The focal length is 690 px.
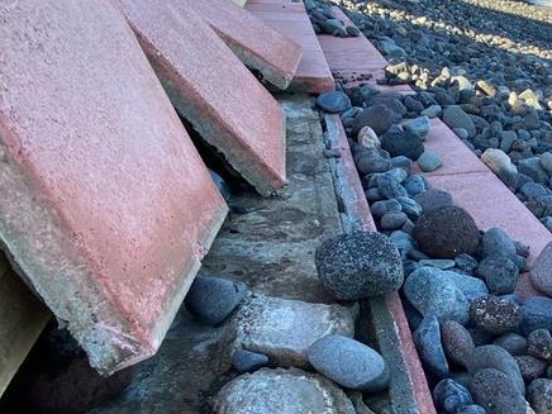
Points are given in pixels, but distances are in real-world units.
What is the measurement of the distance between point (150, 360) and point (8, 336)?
40cm

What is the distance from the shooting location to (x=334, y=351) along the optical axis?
154 centimetres

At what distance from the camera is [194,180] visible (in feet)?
6.50

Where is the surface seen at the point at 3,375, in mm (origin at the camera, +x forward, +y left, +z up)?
(1336, 443, -292)

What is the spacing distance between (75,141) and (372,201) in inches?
62.8

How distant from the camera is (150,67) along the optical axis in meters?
2.23

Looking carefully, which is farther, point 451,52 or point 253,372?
point 451,52

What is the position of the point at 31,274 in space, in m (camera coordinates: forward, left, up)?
(1.22, 0.36, -0.11)

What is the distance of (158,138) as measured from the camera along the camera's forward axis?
1.88 meters

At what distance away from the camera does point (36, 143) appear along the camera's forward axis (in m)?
1.24

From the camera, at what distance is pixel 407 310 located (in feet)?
6.68

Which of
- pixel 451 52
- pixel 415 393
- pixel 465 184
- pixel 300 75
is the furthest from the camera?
pixel 451 52

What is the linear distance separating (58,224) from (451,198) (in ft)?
6.36

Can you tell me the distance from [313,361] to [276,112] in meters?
1.84

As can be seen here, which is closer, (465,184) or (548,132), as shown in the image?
(465,184)

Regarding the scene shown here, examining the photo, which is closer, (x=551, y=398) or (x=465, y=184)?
(x=551, y=398)

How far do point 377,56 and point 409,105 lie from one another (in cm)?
162

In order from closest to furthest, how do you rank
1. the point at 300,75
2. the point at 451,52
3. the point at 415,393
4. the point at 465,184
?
1. the point at 415,393
2. the point at 465,184
3. the point at 300,75
4. the point at 451,52

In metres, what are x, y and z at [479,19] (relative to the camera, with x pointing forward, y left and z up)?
(13.07, -3.90, 3.64)

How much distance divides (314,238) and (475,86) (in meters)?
3.57

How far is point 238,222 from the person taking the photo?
2360mm

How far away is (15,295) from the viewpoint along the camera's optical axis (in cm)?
141

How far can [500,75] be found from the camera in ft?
21.4
